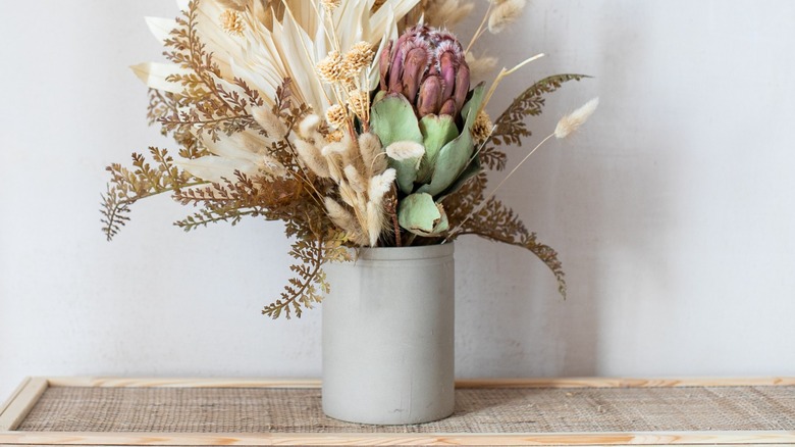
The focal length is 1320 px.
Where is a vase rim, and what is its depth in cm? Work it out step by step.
Position in the image: (405, 252)
Endpoints: (355, 254), (454, 250)
Size in pixels = √((454 - 355)² + (254 - 250)²) = 99 px
Actual size ≈ 9.5 cm
Distance = focal length · actual size / size in pixels = 1320 · 9.5 / 99 = 126.7 cm
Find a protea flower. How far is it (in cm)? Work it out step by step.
Position in the image: (425, 122)
Endpoints: (421, 25), (429, 235)
Size in pixels = √((429 - 421)² + (235 - 25)²) = 210 px
Actual size ≈ 19.3 cm
Distance = focal length · actual size / size in pixels = 1320 · 19.3 / 210 = 121.3 cm
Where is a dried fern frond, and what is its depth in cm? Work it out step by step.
Position in the image: (505, 230)
Endpoints: (445, 201), (565, 278)
Size in pixels = √((565 - 445)² + (278 - 201)²) = 143 px
Actual size ≈ 14.5 cm
Distance = focal length · actual size / size in pixels = 1320 · 14.5 / 143 = 133.8 cm
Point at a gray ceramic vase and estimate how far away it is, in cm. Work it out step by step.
Position in the image: (389, 336)
Endpoints: (379, 424), (402, 248)
Size in pixels = √((402 - 379)² + (424 - 248)²) = 177 px
Actual size ≈ 17.1 cm
Distance = focal length · actual size / size in pixels = 1320 · 17.1 / 177 = 127.5 cm
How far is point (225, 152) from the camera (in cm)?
125.5
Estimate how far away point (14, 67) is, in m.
1.456
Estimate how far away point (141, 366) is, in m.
1.494
